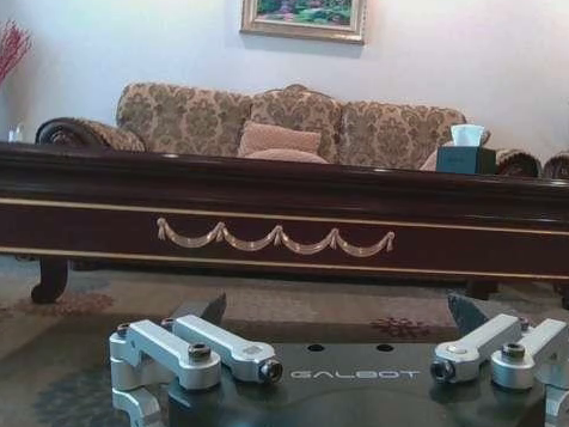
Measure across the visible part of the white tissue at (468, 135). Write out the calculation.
Real span ~ 8.1 cm
Edge pixels: (452, 135), (482, 135)
Span in pixels = 482 - 452 = 30 px
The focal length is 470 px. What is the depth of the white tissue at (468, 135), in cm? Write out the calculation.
Distance = focal length * real span / span in pixels = 470 * 8.1 / 30 = 126.9 cm
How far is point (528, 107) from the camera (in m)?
3.15
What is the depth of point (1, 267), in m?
1.99
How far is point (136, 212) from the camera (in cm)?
88.1
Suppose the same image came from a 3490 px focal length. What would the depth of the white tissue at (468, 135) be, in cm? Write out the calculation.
Distance = focal length * real span / span in pixels = 3490 * 8.1 / 30 = 942.3 cm
